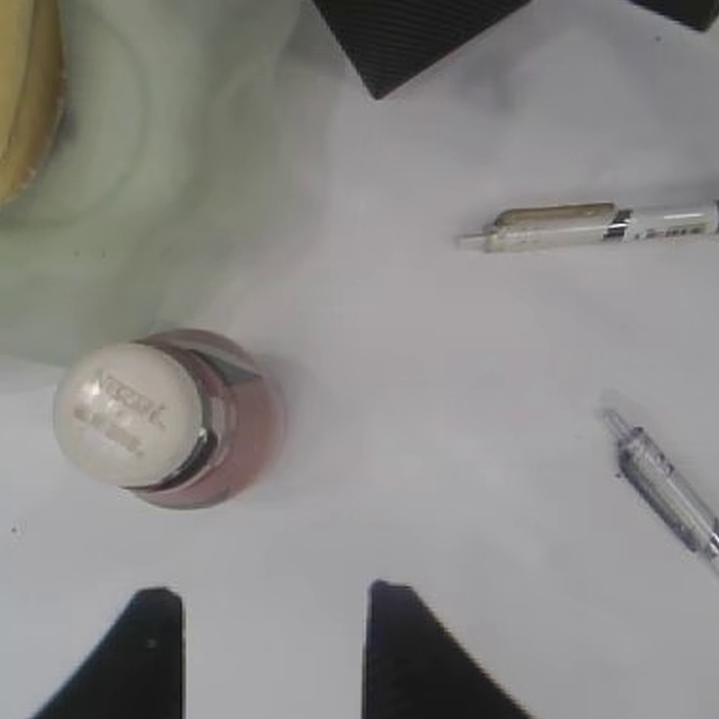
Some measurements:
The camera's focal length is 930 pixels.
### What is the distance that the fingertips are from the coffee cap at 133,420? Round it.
approx. 4 in

